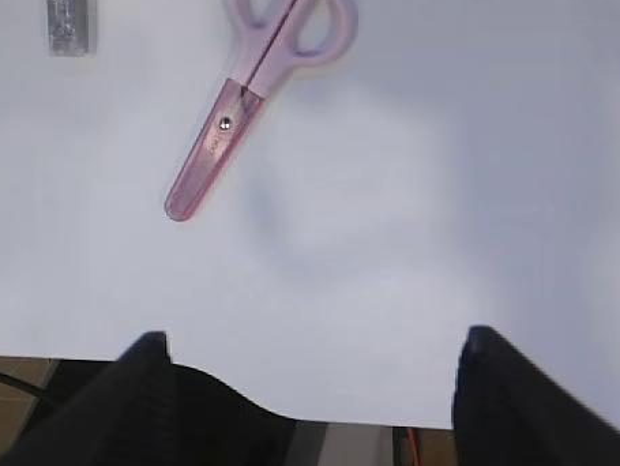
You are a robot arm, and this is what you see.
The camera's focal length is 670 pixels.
**Range to the point at (x=558, y=112)?
1. 0.27 metres 2. 0.52 metres**
1

**Compute the depth of the point at (x=585, y=181) in camera coordinates.
1. 0.17 metres 2. 0.28 metres 3. 0.44 metres**
2

**Need depth of the point at (x=544, y=124) from the camera.
1. 0.27 metres 2. 0.17 metres 3. 0.11 metres**
1

